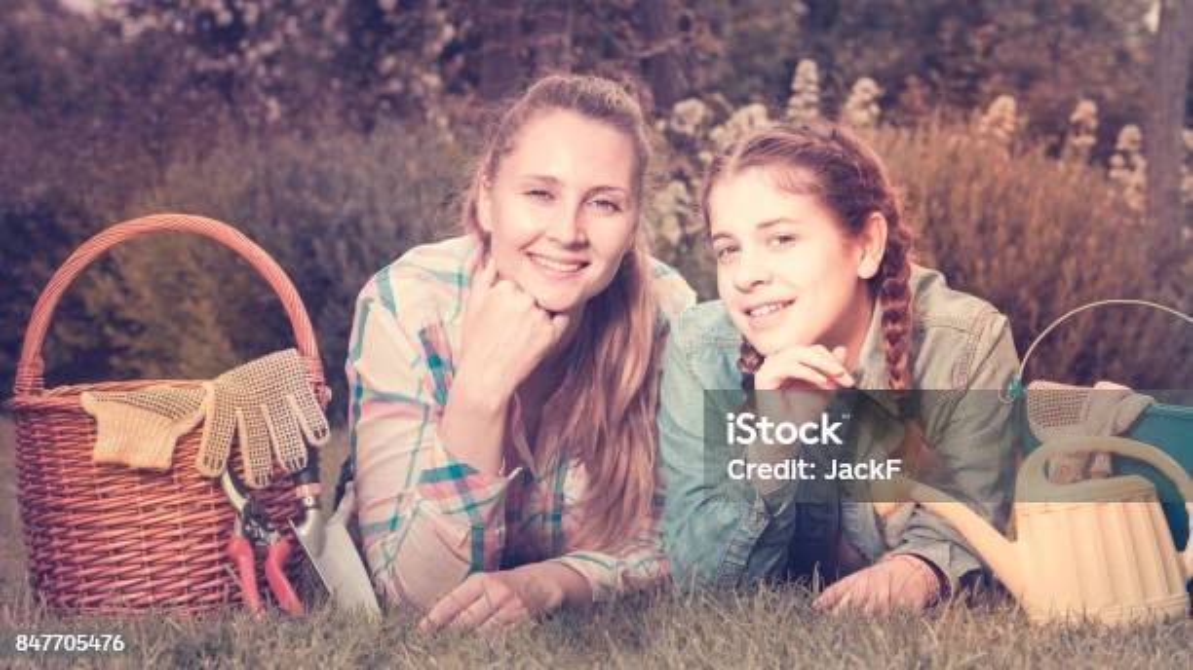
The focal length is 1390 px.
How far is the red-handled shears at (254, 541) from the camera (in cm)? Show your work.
Edge pixels: (225, 466), (255, 613)
Physical size across the view ≈ 29.3 cm
Apparent size = √((255 - 225)² + (613 - 466)²) = 150 px
Distance from the camera = focal length × physical size / apparent size = 1390 × 29.3 / 150 = 271.5 cm
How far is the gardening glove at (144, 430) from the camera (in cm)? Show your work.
Edge pixels: (79, 400), (209, 389)
Physical size across the view ≈ 25.2 cm
Apparent size = √((209 - 79)² + (400 - 389)²) = 130 px
Distance from the camera = focal length × physical size / apparent size = 1390 × 25.2 / 130 = 269.4 cm
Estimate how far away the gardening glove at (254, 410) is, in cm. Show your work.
Edge pixels: (263, 356), (262, 488)
Physical size across the view ≈ 26.3 cm
Apparent size = √((263 - 262)² + (488 - 356)²) = 132 px
Distance from the camera = focal length × physical size / apparent size = 1390 × 26.3 / 132 = 276.9 cm
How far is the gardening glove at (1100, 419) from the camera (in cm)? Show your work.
Edge pixels: (1025, 402), (1154, 402)
Physical size across the view ≈ 24.1 cm
Apparent size = 1154 - 1025 = 129 px
Distance from the camera = focal length × physical size / apparent size = 1390 × 24.1 / 129 = 259.7 cm
